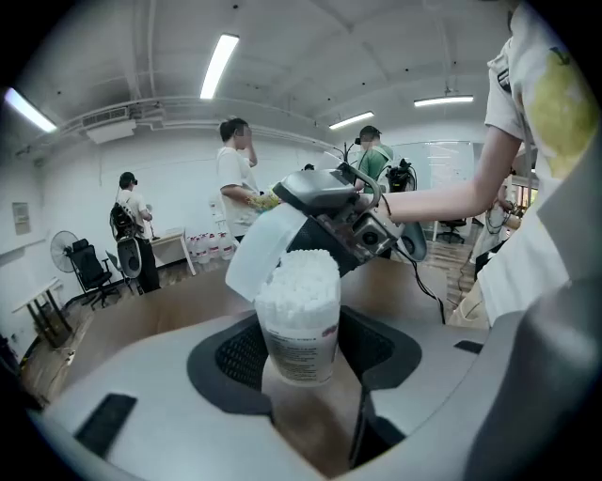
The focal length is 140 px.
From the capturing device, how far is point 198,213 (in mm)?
2452

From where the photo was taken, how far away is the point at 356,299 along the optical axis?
0.364 metres

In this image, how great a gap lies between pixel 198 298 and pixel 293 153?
4.378m

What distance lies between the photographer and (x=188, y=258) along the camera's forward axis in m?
1.847

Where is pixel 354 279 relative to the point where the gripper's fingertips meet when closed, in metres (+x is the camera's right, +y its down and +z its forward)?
(0.166, 0.085, 0.341)

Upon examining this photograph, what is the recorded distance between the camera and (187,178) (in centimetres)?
222.6

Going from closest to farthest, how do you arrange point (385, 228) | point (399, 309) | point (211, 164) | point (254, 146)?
point (385, 228) < point (399, 309) < point (211, 164) < point (254, 146)

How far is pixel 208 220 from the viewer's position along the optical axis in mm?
2600

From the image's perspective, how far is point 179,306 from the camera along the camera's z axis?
0.356 meters

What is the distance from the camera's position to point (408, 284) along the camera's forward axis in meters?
0.382

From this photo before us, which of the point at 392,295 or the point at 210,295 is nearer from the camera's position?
the point at 392,295

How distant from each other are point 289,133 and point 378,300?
393.4 centimetres

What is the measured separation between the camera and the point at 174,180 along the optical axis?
2065 mm

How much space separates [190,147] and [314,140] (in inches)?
125.18

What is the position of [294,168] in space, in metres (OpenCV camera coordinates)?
(-0.216, -2.057, 3.931)

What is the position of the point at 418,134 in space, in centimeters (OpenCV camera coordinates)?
(298.2, -267.8, 255.8)

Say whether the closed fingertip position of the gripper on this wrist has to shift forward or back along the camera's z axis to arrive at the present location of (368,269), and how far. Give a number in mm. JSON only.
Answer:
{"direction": "forward", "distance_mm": 386}

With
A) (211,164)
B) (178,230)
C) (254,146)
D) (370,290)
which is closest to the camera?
(370,290)

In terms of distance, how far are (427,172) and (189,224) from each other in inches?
219.39

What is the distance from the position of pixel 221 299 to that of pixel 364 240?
0.459 m

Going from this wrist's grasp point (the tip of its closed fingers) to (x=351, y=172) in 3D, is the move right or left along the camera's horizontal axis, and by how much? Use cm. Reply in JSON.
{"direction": "right", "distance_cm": 4.9}

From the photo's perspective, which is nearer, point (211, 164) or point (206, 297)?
point (206, 297)

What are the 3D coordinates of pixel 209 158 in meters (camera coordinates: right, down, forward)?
(-1.926, -1.667, 2.415)

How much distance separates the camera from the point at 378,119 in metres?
3.035

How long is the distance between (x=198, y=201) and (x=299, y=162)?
2976mm

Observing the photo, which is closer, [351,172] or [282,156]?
[351,172]

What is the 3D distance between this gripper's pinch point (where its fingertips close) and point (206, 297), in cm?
47.0
